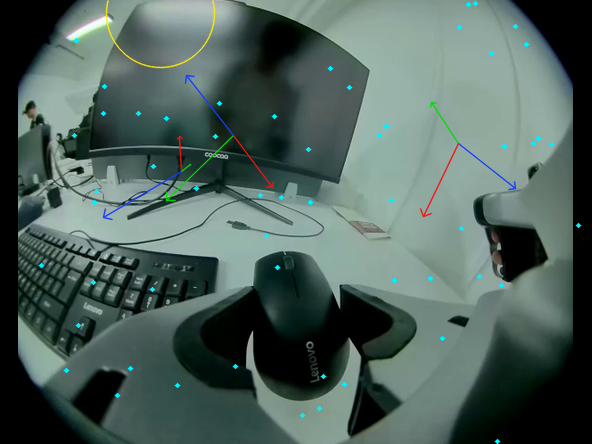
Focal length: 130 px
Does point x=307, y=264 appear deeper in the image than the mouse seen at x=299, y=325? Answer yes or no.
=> yes
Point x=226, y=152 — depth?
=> About 8.6 in from the camera.
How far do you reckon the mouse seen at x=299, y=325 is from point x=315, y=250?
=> Somewhere around 6.4 in.
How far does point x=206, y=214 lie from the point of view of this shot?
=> Point x=206, y=214 sits about 9.2 in away.
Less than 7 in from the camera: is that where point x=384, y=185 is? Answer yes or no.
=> no
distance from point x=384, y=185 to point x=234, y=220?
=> That's roughly 20.9 in.
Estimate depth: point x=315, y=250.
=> It's 9.4 in away.
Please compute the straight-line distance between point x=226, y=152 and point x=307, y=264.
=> The distance is about 9.4 in.
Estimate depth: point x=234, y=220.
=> Somewhere near 9.6 in.
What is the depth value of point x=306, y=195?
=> Approximately 18.7 in.
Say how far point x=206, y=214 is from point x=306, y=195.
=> I get 13.0 in.
